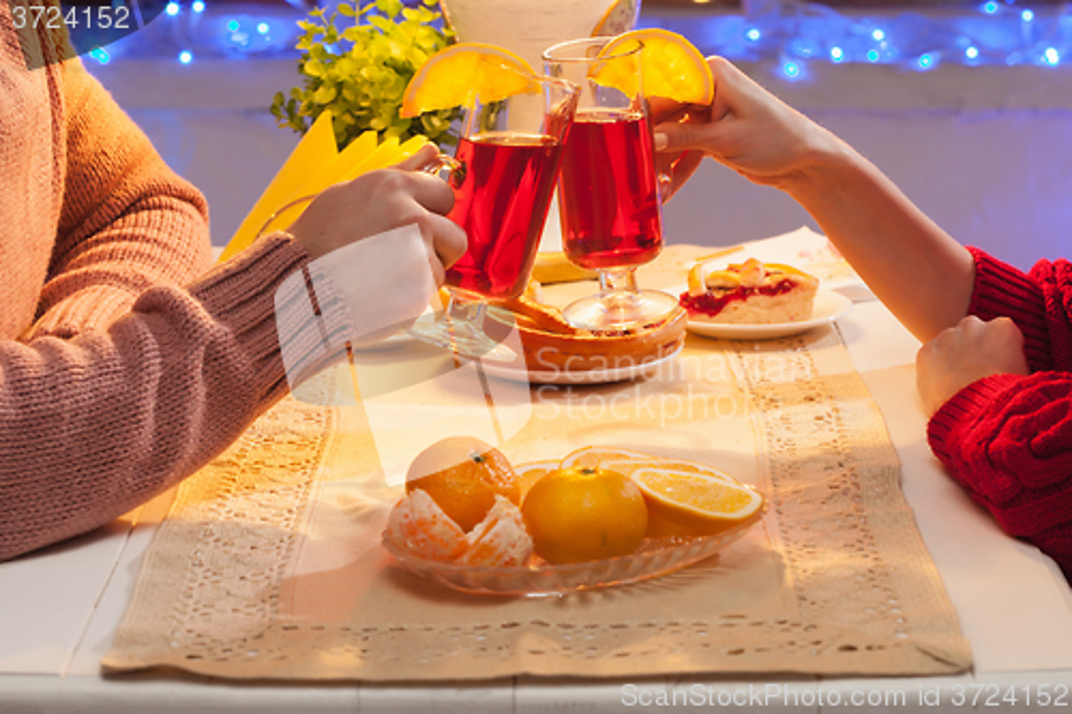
I'd like to know the width of the second wine glass @ <609, 185>.

61 millimetres

whats closer to the camera the lace table runner or the white plate @ <577, 374>

the lace table runner

From the camera, how far is the glass bowl of fruit?

788 millimetres

What is the length of the second wine glass @ <609, 185> at its widest or tallest, whichever is longer?

180 millimetres

